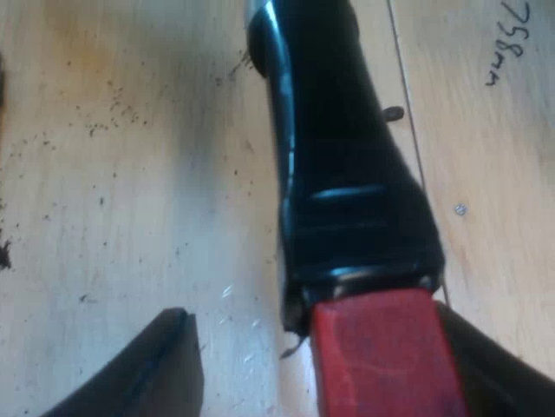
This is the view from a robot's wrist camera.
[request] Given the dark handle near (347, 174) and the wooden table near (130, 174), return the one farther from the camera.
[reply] wooden table
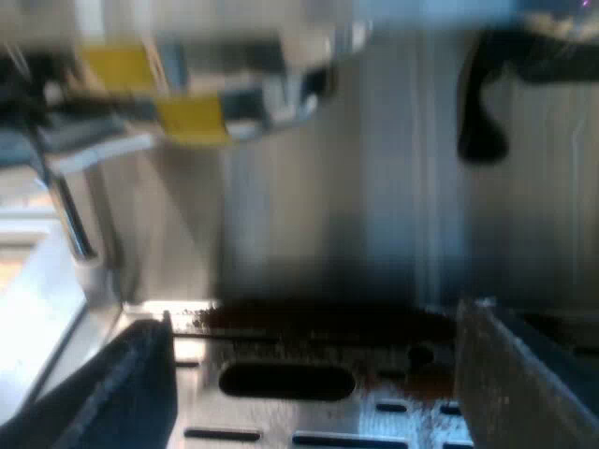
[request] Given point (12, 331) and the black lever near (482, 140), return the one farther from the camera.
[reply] point (12, 331)
